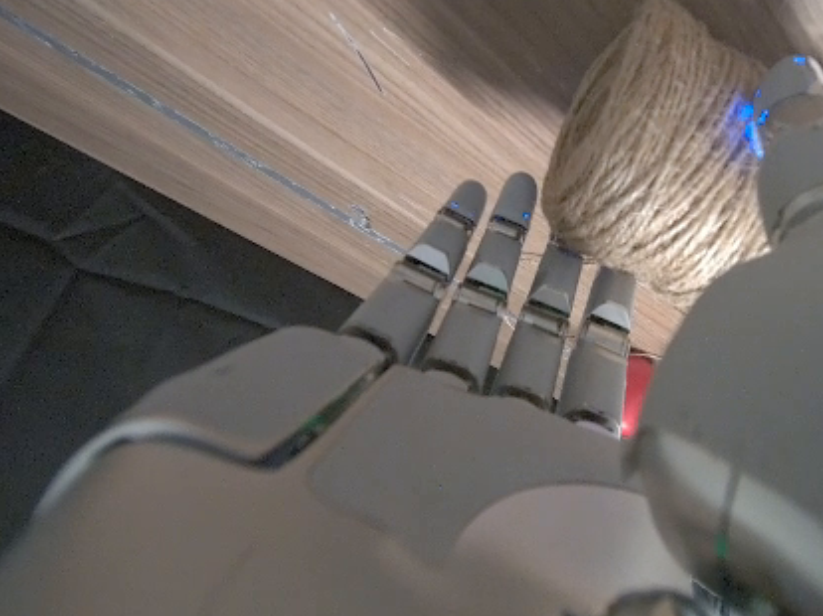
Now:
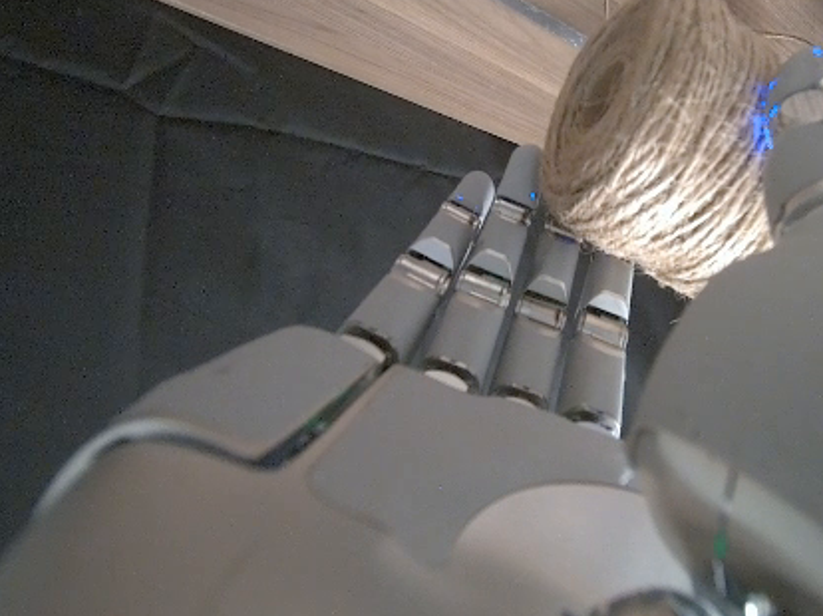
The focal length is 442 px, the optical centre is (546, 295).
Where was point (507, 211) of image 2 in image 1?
moved
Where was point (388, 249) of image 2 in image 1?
hidden
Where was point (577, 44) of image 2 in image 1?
hidden
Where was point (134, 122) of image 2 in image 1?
[48, 271]
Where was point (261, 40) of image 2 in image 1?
[211, 220]
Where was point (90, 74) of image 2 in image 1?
[24, 224]
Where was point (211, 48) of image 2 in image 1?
[159, 219]
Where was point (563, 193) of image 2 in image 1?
moved
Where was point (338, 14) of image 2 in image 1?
[275, 226]
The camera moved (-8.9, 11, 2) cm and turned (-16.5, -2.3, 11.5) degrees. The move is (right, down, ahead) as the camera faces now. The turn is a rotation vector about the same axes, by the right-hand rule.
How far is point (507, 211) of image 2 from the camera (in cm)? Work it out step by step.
Match in image 1: it moved, so can't triangulate
Estimated depth ≈ 12.8 cm
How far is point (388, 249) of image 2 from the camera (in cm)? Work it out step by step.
Match in image 1: hidden, so can't triangulate
Estimated depth ≈ 57.8 cm
